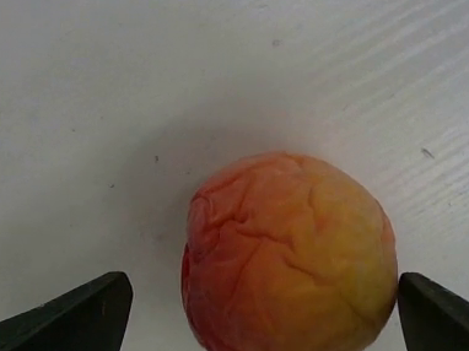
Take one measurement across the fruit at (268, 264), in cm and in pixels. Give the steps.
Physical span ≈ 5.9 cm
Endpoints: (183, 264), (395, 264)
Span in the image = 395 - 183 = 212 px
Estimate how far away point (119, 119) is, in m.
0.157
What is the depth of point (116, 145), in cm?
15.9
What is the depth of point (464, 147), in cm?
17.1
